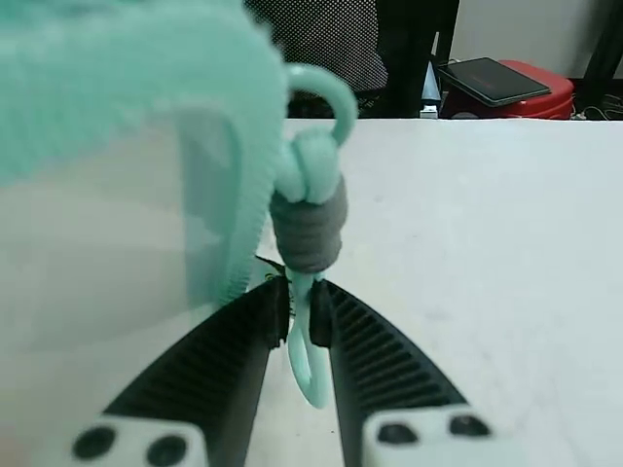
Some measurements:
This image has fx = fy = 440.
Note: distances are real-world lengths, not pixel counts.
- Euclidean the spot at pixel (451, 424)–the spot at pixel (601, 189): 400 mm.
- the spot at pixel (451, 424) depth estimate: 78 mm.
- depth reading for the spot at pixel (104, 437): 73 mm.
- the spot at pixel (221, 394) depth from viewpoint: 87 mm.
